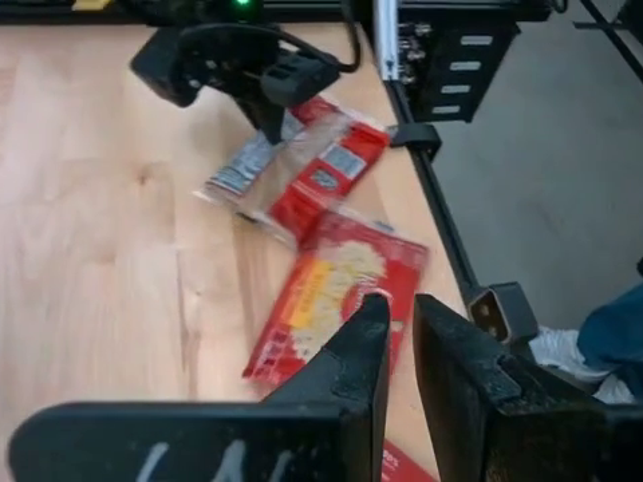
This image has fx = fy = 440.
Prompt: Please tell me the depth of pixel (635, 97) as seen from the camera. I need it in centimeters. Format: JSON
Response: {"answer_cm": 182.1}

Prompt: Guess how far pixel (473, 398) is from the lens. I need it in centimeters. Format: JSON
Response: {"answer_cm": 6.4}

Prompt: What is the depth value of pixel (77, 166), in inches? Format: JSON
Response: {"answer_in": 16.1}

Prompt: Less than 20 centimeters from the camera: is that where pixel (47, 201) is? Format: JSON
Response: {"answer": false}

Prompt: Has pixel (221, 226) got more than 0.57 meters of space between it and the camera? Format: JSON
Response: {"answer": false}

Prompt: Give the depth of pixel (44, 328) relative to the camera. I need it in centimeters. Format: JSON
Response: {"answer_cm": 33.3}

